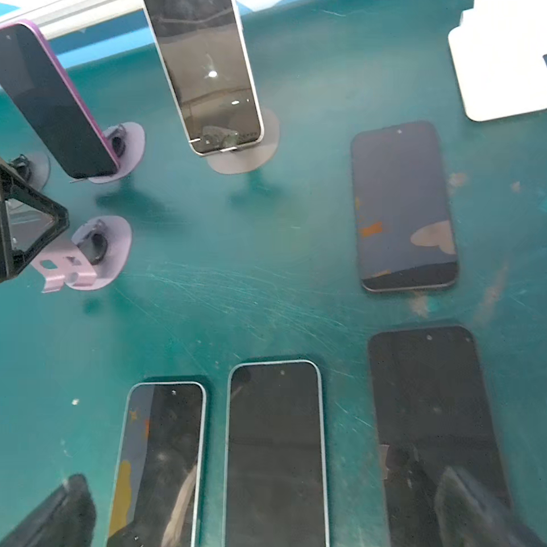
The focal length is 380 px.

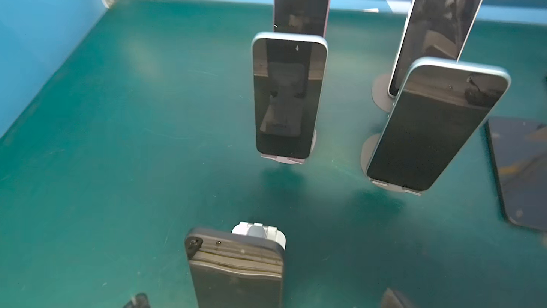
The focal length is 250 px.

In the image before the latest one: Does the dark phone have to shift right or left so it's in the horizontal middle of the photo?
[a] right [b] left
[b]
